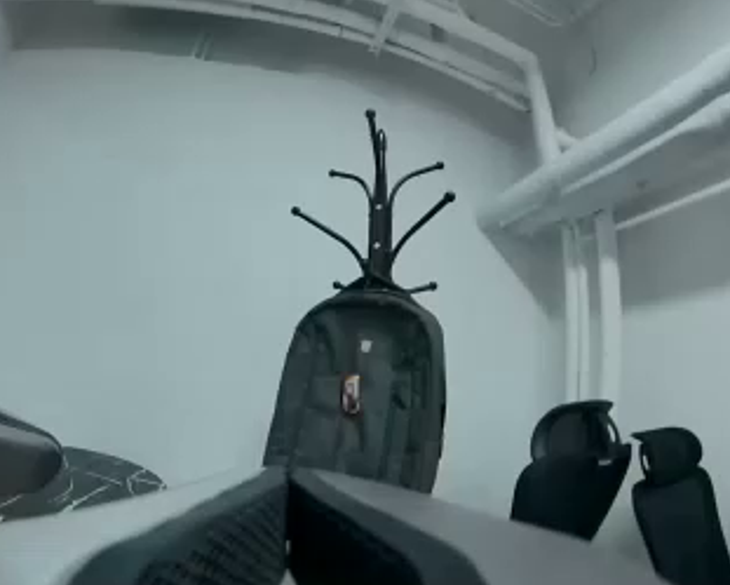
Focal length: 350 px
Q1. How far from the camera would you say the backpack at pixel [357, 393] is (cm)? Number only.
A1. 63.9

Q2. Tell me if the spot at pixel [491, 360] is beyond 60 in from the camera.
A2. yes

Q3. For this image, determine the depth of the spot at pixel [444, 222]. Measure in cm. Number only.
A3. 183.5

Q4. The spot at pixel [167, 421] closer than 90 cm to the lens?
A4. no

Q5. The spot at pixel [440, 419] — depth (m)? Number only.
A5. 0.580

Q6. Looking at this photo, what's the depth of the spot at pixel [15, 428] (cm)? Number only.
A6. 9.6

